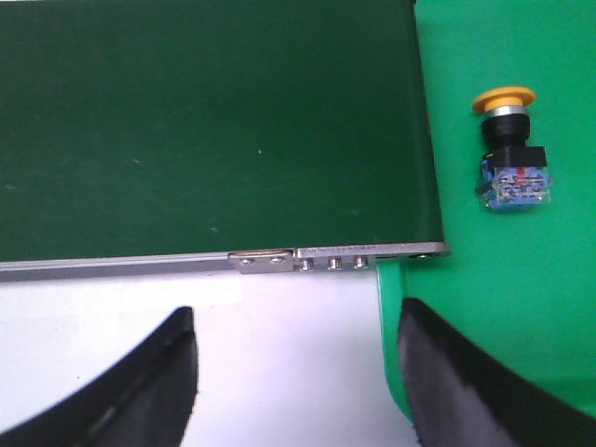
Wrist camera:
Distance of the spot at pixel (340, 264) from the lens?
23.9 cm
